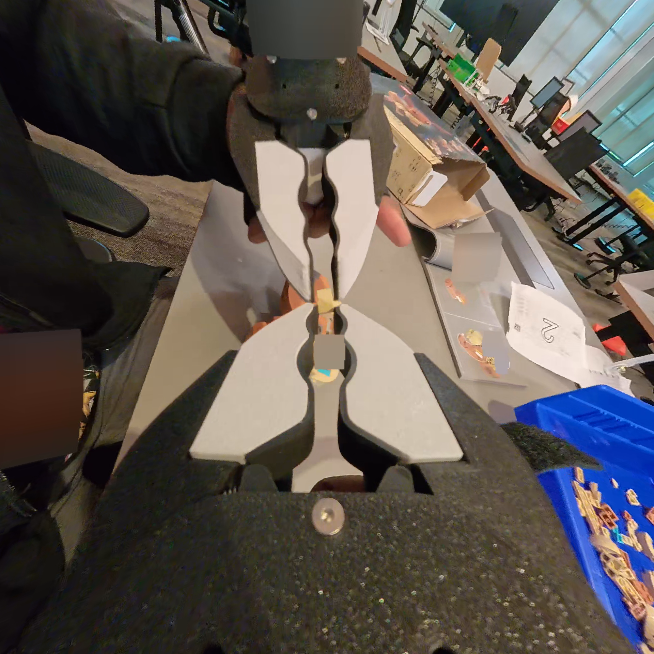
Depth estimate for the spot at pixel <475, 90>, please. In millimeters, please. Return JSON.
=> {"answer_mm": 3008}
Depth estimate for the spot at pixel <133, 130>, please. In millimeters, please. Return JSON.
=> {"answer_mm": 235}
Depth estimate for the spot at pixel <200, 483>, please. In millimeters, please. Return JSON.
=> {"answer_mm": 58}
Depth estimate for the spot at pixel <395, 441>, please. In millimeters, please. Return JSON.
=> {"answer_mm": 67}
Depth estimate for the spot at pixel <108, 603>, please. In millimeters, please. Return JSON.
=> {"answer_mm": 40}
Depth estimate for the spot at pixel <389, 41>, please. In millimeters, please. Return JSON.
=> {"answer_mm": 1910}
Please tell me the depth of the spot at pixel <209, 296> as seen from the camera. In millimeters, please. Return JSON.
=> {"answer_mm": 243}
